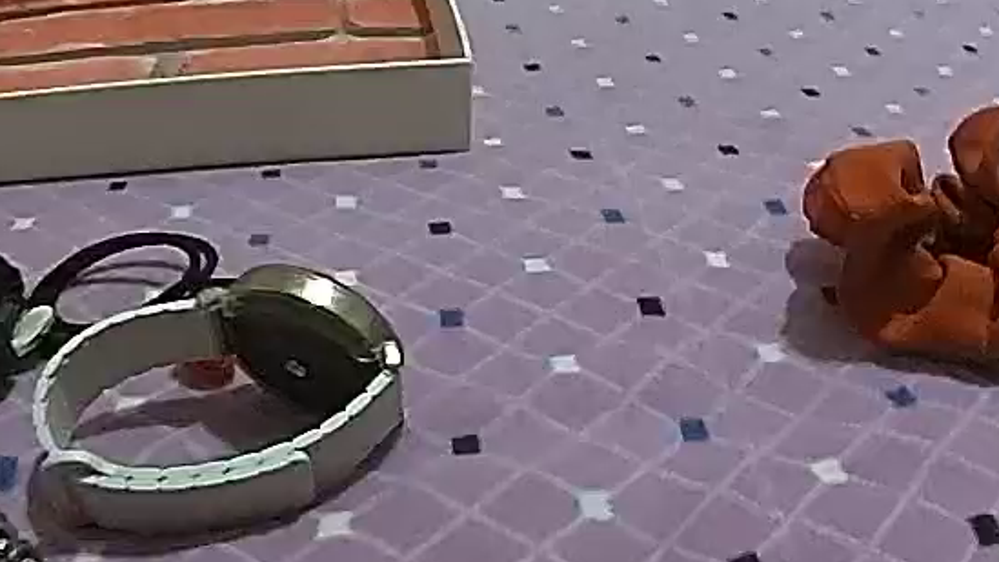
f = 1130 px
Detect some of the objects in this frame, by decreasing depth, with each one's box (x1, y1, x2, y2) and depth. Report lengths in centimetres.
1. black hair tie: [15, 231, 220, 366]; 28.0 cm
2. white wristwatch: [33, 264, 404, 535]; 24.2 cm

